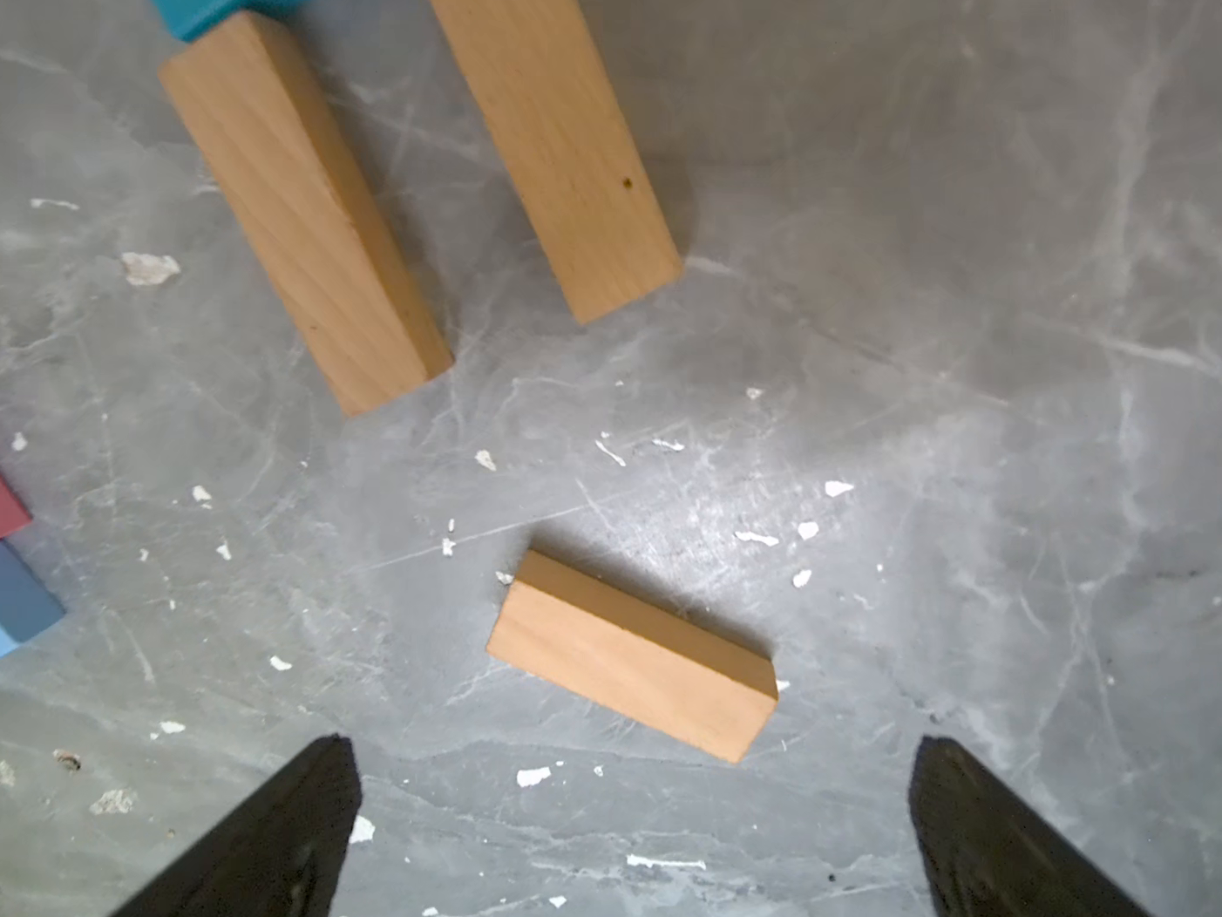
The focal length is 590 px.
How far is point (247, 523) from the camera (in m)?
0.17
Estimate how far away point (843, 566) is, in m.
0.15
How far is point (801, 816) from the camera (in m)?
0.18
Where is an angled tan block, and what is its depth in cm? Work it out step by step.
Pixel: (577, 633)
Opposite edges: (505, 600), (767, 719)
Size in the image = √((767 − 505)² + (719 − 600)²) = 288 px
Physical size ≈ 7.4 cm
Distance from the camera = focal length × physical size / size in the image = 590 × 7.4 / 288 = 15.2 cm
